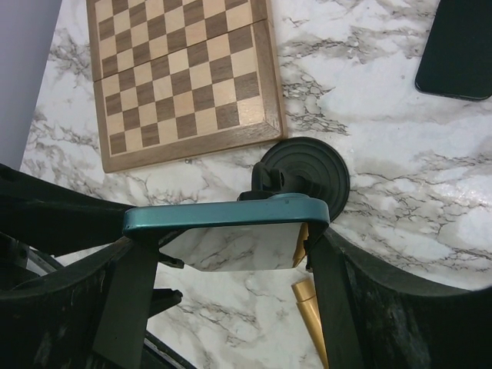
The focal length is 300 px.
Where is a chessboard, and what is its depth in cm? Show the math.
Position in the image: (207, 96)
Edges: (178, 49), (199, 153)
Apparent size = √((199 - 178)² + (153 - 49)²) = 106 px
Physical size ≈ 14.4 cm
Depth = focal length · physical size / apparent size = 300 · 14.4 / 106 = 40.8 cm
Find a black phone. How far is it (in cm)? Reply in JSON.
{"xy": [455, 69], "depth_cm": 29.9}
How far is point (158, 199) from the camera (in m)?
0.45
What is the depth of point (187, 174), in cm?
43.0
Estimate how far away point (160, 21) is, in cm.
41.5
